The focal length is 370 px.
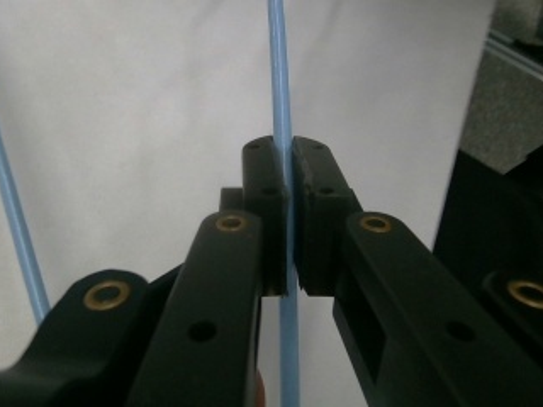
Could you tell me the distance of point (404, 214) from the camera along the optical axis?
0.527ft

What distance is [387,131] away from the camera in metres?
0.171

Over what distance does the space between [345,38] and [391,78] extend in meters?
0.030

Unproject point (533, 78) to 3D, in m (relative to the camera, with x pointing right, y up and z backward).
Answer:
(0.797, 0.380, -1.134)

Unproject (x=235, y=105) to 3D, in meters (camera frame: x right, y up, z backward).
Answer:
(-0.015, 0.041, -0.155)

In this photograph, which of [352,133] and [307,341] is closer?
[307,341]

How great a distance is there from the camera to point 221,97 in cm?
15.5

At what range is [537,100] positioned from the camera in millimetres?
1116

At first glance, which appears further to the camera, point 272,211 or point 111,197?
point 111,197

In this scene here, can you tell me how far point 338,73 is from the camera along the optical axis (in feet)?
0.568

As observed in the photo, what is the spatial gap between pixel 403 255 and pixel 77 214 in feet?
0.362

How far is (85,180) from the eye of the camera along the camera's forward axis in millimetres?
132

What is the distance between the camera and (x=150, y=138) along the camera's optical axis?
142 mm

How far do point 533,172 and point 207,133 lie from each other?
0.386 metres

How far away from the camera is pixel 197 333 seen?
5.5 centimetres

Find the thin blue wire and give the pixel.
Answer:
(279, 68)

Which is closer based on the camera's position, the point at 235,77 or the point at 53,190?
the point at 53,190

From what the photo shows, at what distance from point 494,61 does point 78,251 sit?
4.280 feet
